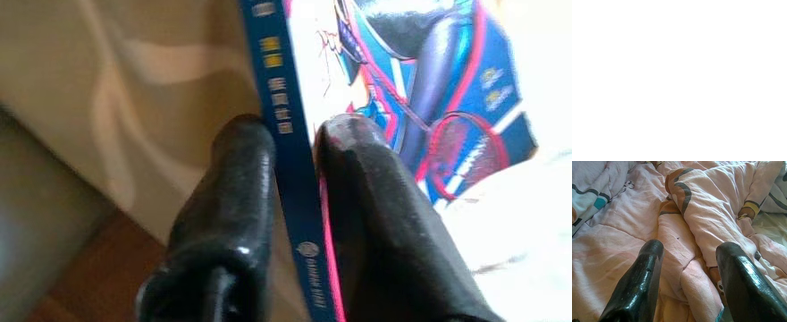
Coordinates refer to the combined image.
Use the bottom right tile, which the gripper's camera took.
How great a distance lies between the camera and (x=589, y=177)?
0.856 ft

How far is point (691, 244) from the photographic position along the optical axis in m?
0.183

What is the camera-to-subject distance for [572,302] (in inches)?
6.48

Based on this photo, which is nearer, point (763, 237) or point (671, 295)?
point (671, 295)

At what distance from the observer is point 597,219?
25.3 centimetres

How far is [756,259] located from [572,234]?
305 millimetres

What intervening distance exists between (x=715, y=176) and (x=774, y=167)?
0.131 meters

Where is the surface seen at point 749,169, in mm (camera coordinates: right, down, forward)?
(154, -159, 294)

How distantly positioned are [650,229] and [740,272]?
0.193 m

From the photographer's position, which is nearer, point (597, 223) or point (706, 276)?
point (706, 276)

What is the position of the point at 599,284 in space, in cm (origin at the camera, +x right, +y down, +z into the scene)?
(-10.2, 5.5, 17.2)

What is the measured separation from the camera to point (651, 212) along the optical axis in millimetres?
262

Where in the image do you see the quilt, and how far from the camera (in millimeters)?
(706, 211), 196 millimeters

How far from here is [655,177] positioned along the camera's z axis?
38.1 centimetres

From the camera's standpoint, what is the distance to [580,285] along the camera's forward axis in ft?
0.558

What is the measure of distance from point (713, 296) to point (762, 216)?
31.2 centimetres

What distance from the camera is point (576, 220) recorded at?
0.726ft
